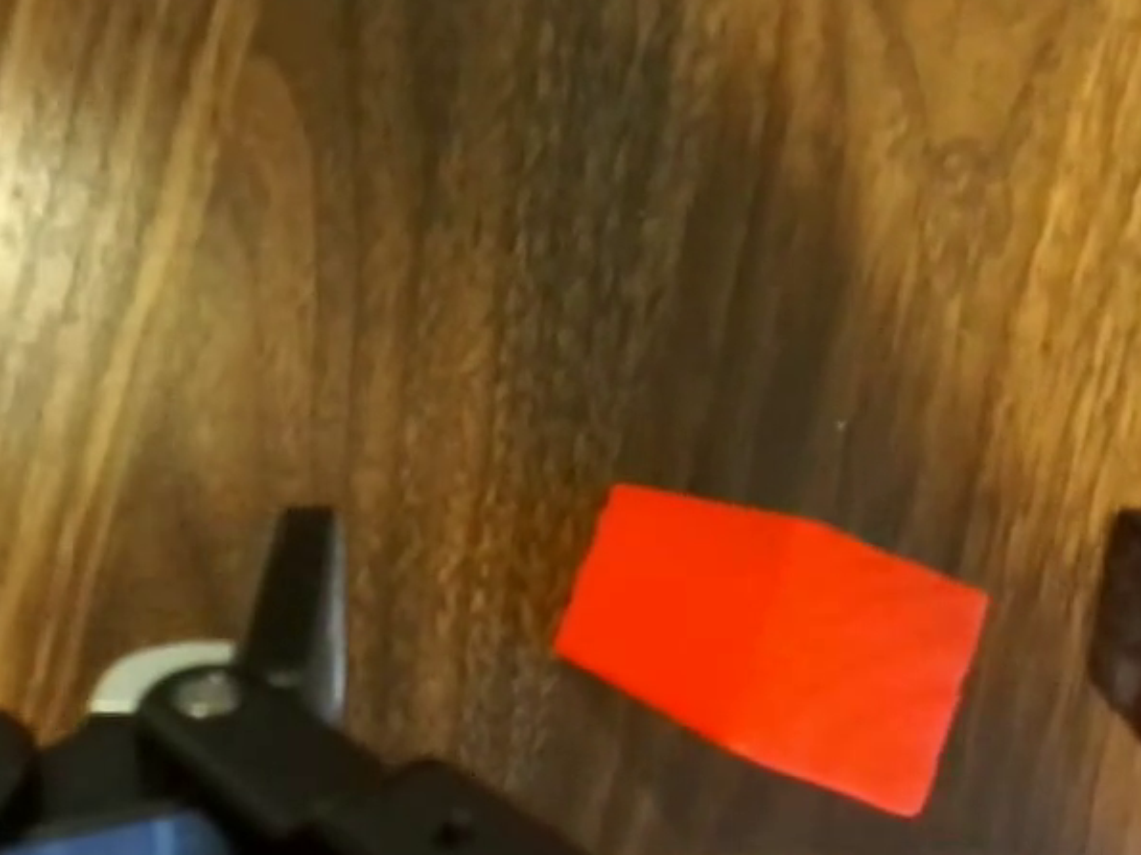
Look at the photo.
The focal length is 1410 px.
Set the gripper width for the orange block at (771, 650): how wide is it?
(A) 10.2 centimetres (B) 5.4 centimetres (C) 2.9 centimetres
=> (C) 2.9 centimetres
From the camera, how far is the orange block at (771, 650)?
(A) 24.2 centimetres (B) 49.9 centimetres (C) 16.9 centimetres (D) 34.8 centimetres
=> (C) 16.9 centimetres
